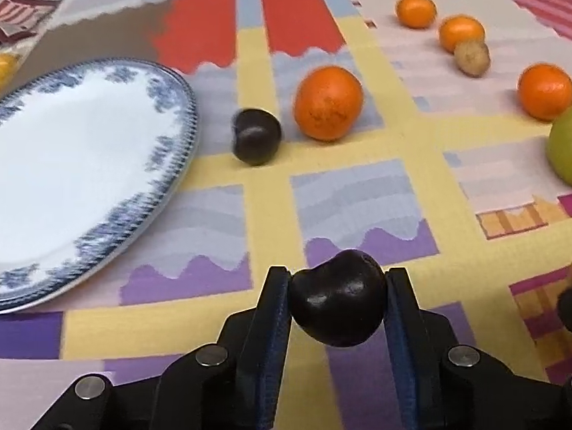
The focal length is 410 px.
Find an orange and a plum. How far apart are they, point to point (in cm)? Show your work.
Orange: at (329, 103), depth ≈ 21.1 cm
Plum: at (255, 137), depth ≈ 20.9 cm
Difference in the image plane ≈ 4.2 cm
Depth difference = 21.1 - 20.9 = 0.2 cm
Total distance = √(difference in the image plane² + depth difference²) = √(4.2² + 0.2²) = 4.2 cm
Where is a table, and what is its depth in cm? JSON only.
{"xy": [86, 387], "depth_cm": 6.4}
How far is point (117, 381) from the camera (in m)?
0.136
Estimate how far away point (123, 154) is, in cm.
21.9
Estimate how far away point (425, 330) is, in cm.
9.2
